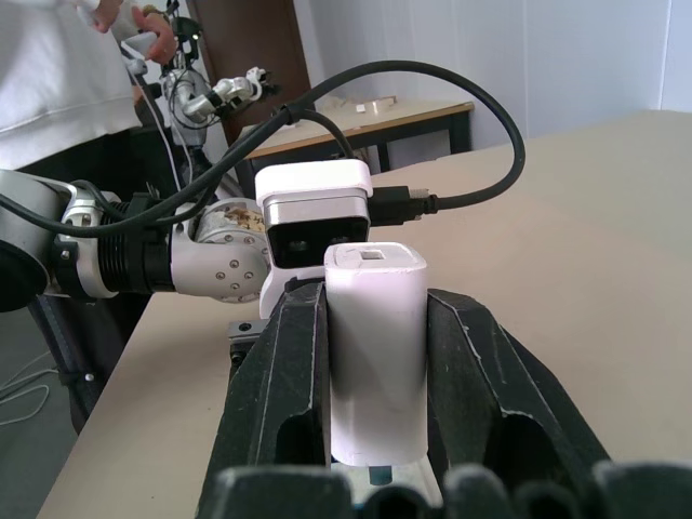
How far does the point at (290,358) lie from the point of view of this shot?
2.6 inches
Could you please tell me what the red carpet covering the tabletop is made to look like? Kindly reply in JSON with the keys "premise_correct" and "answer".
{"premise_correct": false, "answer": "There is no red carpet on the tabletop; its surface is plain and beige."}
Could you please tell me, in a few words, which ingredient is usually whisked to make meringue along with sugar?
Egg whites
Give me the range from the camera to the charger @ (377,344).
3.4 inches
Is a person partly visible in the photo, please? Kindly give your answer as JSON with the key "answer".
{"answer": "yes"}
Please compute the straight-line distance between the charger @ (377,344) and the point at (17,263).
9.2 inches
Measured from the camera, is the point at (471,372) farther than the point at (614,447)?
no
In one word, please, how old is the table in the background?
Unknown
